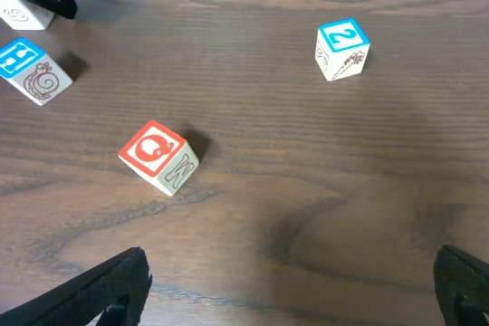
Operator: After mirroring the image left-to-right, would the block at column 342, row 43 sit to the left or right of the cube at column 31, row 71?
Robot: left
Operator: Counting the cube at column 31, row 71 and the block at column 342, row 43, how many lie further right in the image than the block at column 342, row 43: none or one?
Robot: none
